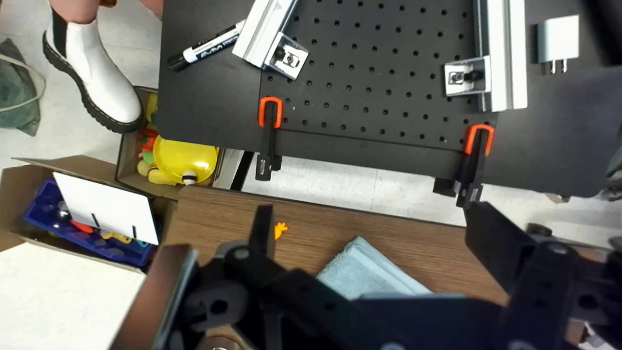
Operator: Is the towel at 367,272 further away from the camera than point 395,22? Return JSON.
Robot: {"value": true}
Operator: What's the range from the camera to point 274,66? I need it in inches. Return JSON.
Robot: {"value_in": 17.1}
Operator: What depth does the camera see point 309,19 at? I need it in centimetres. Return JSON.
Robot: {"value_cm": 44.1}
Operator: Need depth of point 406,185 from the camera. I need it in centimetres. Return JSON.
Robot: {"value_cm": 123.1}
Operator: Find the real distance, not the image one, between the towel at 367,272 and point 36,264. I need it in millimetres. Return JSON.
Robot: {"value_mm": 1413}
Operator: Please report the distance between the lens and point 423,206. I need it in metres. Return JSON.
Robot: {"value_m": 1.238}
